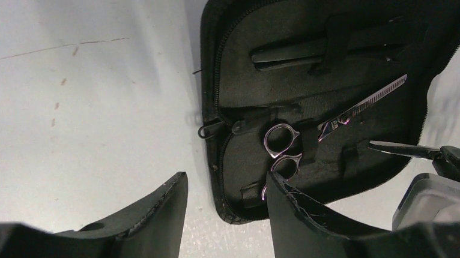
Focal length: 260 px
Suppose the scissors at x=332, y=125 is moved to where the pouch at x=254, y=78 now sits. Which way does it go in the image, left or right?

Left.

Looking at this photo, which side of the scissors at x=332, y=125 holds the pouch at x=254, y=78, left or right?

Left.

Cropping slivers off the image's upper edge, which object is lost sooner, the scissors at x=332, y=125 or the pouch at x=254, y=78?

The pouch.

